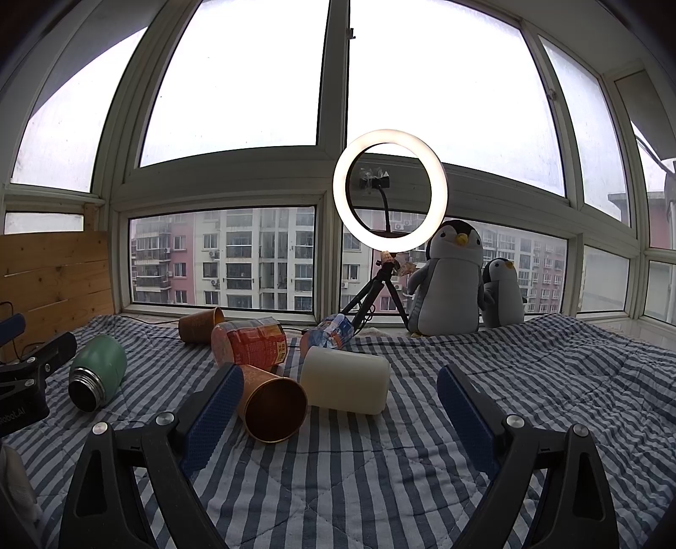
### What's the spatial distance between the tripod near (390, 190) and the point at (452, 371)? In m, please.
0.552 metres

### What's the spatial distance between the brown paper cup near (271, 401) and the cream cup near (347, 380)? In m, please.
0.087 metres

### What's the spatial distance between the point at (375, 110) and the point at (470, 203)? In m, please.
0.366 metres

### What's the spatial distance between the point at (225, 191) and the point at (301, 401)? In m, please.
0.546 metres

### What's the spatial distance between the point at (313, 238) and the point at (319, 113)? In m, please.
0.341 metres

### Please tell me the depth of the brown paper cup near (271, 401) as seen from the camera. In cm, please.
26.1 centimetres

